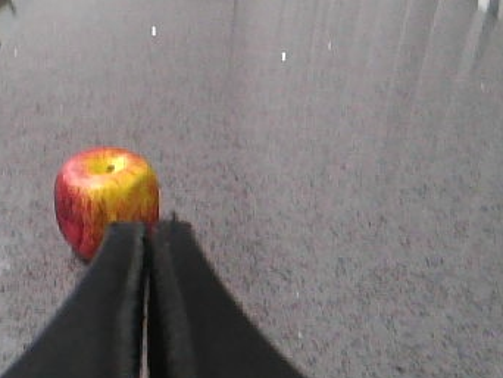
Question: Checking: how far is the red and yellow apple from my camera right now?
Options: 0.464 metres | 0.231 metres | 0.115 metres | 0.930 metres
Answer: 0.464 metres

